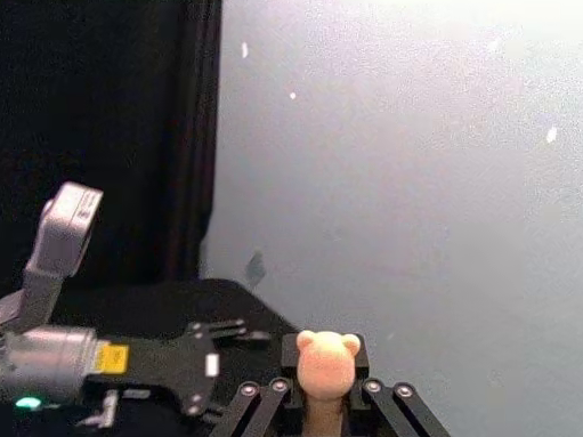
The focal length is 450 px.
What's the depth to the spot at [509, 298]?
[1] 45 cm [2] 92 cm
=> 1
what is distance of the spot at [79, 336] to the camera
[1] 20 cm [2] 35 cm
=> 2
Compare the spot at [203, 81] with the spot at [138, 406]: which one is closer to the camera?
[1] the spot at [138, 406] [2] the spot at [203, 81]
=> 1
Find out if the spot at [259, 166] is farther than 40 cm from the camera
[1] No [2] Yes
=> 2
I'd like to know the distance between the spot at [509, 298] and the spot at [203, 81].
[1] 557 cm [2] 145 cm [3] 74 cm [4] 284 cm
=> 3
Guess how far the spot at [462, 388] is from the lens.
[1] 30 cm [2] 50 cm [3] 84 cm [4] 141 cm
=> 2
How far is the spot at [520, 412] from where the picture was taken?
[1] 70 cm [2] 45 cm
=> 2
